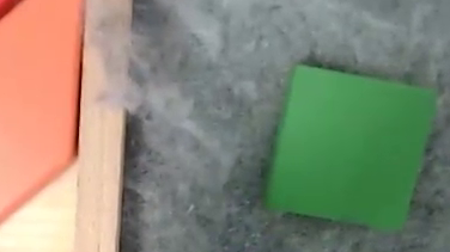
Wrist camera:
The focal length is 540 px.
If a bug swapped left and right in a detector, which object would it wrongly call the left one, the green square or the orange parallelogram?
the green square
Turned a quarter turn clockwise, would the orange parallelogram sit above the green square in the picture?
yes
